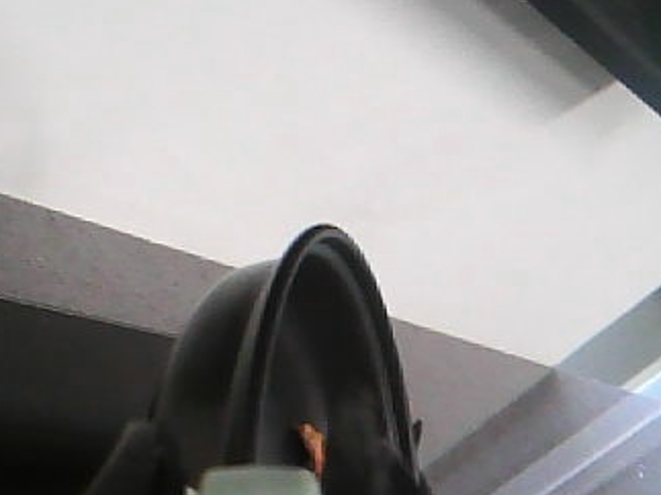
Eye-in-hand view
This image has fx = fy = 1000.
Would the surface at x=174, y=475 be farther from the viewpoint than the surface at x=512, y=80? no
